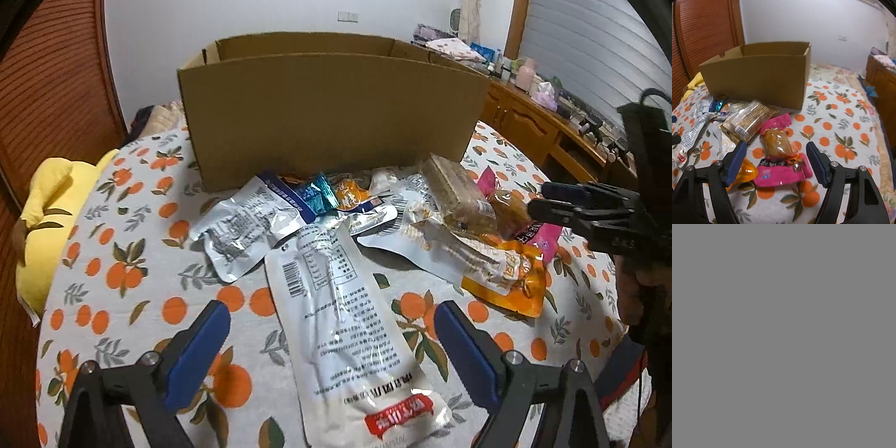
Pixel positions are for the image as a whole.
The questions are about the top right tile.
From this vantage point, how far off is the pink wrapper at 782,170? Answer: The camera sees the pink wrapper at 782,170 at a depth of 11.9 cm.
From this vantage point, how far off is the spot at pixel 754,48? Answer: The camera sees the spot at pixel 754,48 at a depth of 37.6 cm.
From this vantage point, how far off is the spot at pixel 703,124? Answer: The camera sees the spot at pixel 703,124 at a depth of 19.5 cm.
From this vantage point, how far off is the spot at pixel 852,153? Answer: The camera sees the spot at pixel 852,153 at a depth of 15.4 cm.
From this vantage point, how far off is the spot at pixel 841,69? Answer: The camera sees the spot at pixel 841,69 at a depth of 113.2 cm.
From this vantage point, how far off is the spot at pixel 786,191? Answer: The camera sees the spot at pixel 786,191 at a depth of 11.9 cm.
